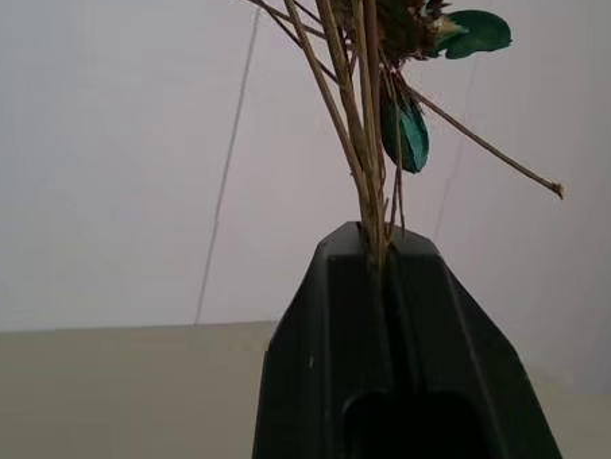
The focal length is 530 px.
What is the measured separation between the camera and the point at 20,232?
0.47m

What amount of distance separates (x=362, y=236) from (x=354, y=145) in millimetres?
17

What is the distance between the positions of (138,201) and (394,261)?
48.5 cm

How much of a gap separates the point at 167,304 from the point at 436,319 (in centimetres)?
54.2

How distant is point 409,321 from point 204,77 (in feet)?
1.68

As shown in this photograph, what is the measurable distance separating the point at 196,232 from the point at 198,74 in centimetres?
16.7

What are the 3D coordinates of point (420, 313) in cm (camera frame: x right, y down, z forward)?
(1.5, 1.1, 6.9)

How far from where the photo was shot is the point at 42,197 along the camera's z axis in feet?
1.54

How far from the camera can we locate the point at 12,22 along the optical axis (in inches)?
16.51

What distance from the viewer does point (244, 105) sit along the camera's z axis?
578 mm

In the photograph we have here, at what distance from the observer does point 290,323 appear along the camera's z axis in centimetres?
7.2

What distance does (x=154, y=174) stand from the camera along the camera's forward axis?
20.91 inches

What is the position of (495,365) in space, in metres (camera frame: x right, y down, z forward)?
(0.023, 0.017, 0.065)

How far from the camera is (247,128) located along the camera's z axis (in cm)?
58.8

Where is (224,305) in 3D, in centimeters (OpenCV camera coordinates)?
(-9.4, 8.8, 62.9)

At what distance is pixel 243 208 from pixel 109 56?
219mm

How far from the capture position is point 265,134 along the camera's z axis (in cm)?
60.4

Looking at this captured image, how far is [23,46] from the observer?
1.407 ft
